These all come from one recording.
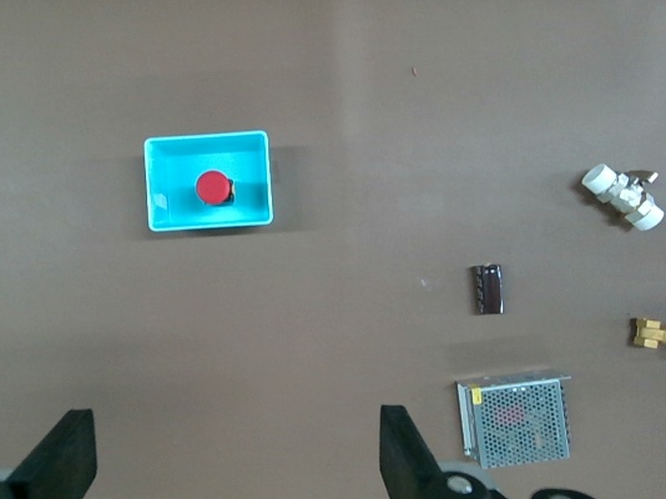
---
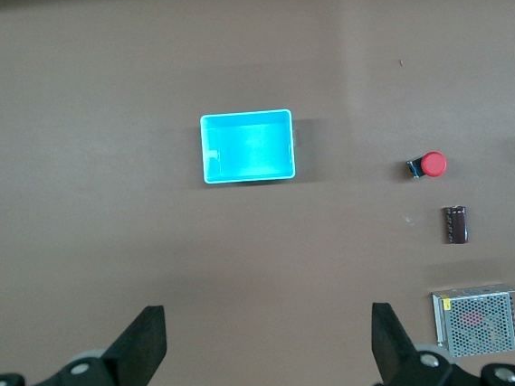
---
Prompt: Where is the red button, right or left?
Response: Right

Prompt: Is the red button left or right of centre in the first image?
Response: Left

